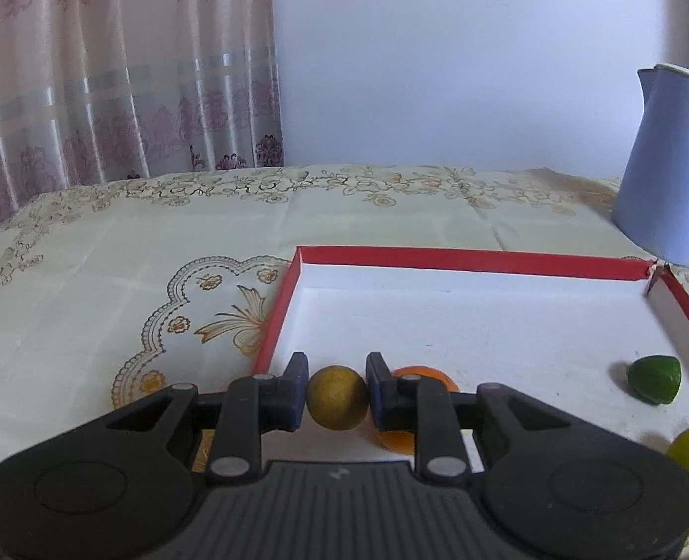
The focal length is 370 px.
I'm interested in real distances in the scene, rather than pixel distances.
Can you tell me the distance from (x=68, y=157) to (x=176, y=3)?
0.449 m

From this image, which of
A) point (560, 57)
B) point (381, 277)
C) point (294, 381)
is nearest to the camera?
point (294, 381)

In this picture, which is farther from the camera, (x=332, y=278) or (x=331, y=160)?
(x=331, y=160)

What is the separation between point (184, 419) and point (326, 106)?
3.582 ft

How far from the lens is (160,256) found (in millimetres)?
305

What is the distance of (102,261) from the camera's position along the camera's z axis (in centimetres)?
29.7

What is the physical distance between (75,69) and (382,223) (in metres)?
0.728

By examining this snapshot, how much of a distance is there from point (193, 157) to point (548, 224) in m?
0.898

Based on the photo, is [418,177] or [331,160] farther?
[331,160]

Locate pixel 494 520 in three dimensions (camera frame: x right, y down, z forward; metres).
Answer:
(0.024, 0.038, 0.046)

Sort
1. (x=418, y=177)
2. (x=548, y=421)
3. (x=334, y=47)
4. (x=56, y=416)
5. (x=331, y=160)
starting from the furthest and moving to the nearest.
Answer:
(x=331, y=160)
(x=334, y=47)
(x=418, y=177)
(x=56, y=416)
(x=548, y=421)

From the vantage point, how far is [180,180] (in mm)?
450

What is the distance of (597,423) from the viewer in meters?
0.166

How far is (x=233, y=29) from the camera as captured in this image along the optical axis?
2.795 ft

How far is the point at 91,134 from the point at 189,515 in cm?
87.6

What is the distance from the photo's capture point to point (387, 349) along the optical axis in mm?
219

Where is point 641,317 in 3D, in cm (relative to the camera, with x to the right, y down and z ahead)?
(24.2, 3.2, 22.8)

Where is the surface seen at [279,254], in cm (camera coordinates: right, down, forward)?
(-5.4, -2.1, 30.6)

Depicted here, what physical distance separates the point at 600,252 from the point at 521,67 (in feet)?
2.286

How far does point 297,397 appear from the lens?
0.102m

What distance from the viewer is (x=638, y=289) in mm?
243

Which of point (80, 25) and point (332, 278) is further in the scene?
point (80, 25)

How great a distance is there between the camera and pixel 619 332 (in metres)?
0.218
